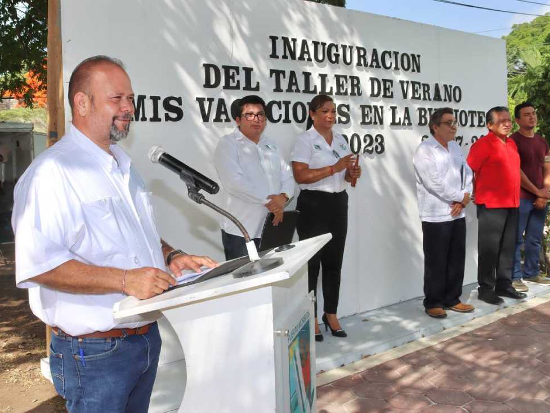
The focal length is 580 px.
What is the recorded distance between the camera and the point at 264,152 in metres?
4.62

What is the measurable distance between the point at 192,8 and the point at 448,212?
9.88ft

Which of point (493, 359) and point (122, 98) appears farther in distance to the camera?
point (493, 359)

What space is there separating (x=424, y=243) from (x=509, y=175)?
1.14 m

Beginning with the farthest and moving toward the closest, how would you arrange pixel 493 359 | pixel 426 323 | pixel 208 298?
pixel 426 323 > pixel 493 359 > pixel 208 298

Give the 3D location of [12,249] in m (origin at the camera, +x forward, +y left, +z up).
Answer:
(12.21, 5.55, -0.92)

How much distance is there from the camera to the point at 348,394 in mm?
4056

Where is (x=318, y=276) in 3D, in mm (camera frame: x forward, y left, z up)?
(5490, -419, -671)

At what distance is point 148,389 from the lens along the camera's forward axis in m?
2.19

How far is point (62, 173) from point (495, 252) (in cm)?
516

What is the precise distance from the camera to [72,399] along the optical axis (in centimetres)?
192

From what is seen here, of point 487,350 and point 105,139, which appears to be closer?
point 105,139

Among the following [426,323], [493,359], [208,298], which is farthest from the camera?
[426,323]

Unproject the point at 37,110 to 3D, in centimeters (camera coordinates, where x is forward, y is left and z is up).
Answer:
(3777, 1554, 626)

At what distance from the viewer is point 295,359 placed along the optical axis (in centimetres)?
226

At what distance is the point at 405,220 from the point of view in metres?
6.30

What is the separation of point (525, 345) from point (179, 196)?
3187 millimetres

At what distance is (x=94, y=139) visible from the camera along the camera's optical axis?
2.03m

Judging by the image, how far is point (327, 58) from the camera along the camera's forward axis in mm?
5618

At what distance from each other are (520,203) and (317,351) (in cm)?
328

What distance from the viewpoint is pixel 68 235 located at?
1847 mm

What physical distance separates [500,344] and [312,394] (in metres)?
2.96

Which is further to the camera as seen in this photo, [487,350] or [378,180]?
[378,180]
